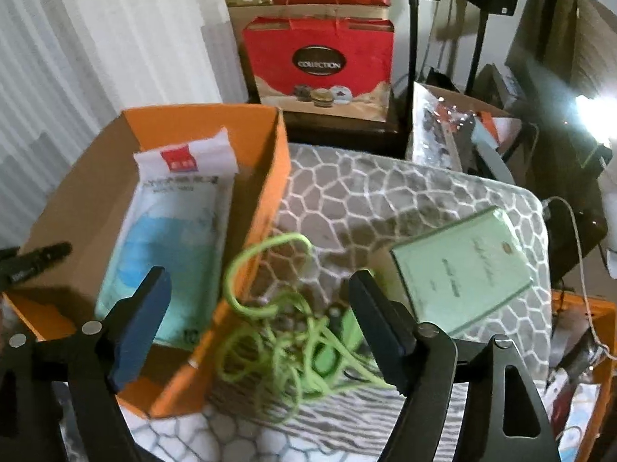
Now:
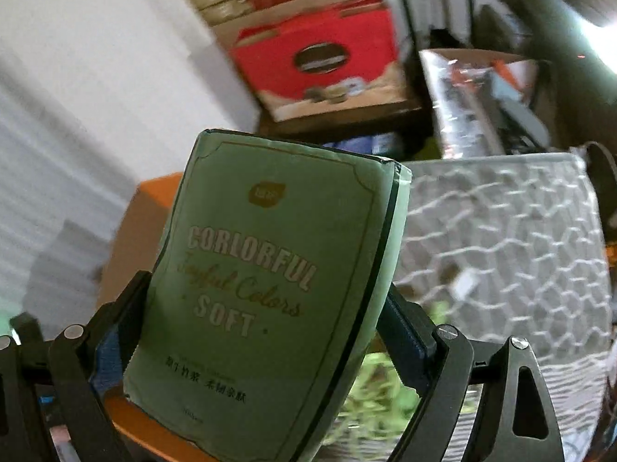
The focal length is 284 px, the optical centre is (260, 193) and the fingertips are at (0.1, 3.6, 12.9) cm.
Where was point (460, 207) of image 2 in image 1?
[410, 201]
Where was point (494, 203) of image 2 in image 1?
[442, 207]
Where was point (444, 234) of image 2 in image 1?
[386, 220]
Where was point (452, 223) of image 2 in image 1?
[397, 212]
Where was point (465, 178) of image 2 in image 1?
[420, 180]
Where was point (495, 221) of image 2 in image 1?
[440, 223]
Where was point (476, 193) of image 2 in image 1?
[428, 195]
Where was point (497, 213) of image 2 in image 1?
[443, 216]
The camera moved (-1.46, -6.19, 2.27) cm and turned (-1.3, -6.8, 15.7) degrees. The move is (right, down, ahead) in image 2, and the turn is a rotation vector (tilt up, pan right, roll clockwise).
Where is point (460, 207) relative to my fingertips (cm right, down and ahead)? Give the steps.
Same point in image 1: (410, 201)
Lens distortion: too large to triangulate
Depth: about 24.6 cm
Right of the camera: about 21.2 cm
Down from the camera: about 1.4 cm
Offset = (right, down, depth) - fingertips = (21.2, 1.4, 24.6) - (0.1, 3.6, 12.9) = (21.1, -2.2, 11.7) cm
Between the fingers? no
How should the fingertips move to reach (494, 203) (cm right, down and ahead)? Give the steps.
Same point in image 1: (442, 207)
Lens distortion: too large to triangulate
Depth: about 22.7 cm
Right of the camera: about 25.1 cm
Down from the camera: about 1.0 cm
Offset = (right, down, depth) - fingertips = (25.1, 1.0, 22.7) - (0.1, 3.6, 12.9) = (25.0, -2.6, 9.8) cm
Between the fingers? no
